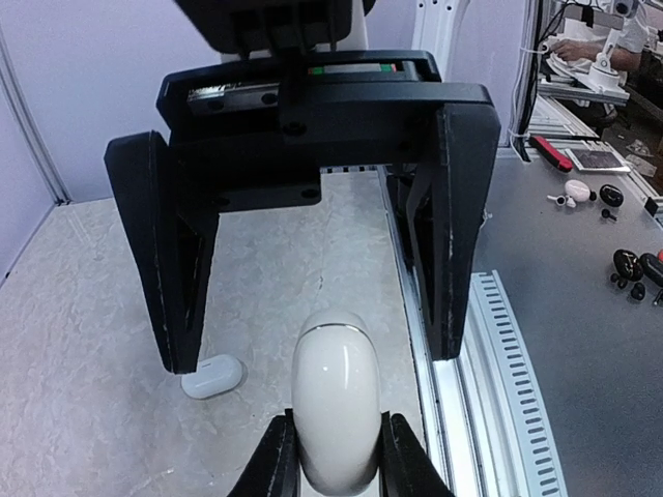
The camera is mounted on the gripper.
Operator: closer one? the surface at column 255, row 431 / the surface at column 429, row 149
Robot: surface at column 429, row 149
Operator: depth of the surface at column 406, row 388
In mm, please. Digits only.
Robot: 342
Operator: Let me know the depth of the surface at column 455, row 109. In mm, please. Digits only.
Robot: 99
Operator: For the surface at column 388, row 254 and the surface at column 633, row 161, which is farther from the camera?
Robot: surface at column 633, row 161
Operator: Please compute the straight-line distance between the surface at column 633, row 161 and the surface at column 77, row 22. In mm, please. Digits only.
Robot: 3185
Operator: Range to the surface at column 77, row 22 (mm)? Digits only.
Robot: 460
